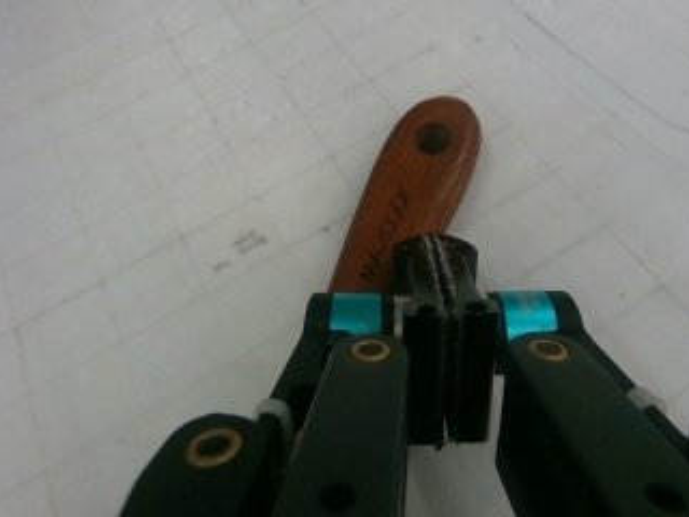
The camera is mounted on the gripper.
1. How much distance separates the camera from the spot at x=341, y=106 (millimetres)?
142 millimetres.
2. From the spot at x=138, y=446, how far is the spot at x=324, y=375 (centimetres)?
6.9 centimetres.
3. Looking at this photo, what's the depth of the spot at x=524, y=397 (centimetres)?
6.1 centimetres.
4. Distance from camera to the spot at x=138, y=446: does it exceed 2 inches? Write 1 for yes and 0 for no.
1
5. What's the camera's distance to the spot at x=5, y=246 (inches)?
5.5 inches.
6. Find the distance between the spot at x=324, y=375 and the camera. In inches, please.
2.5 inches.
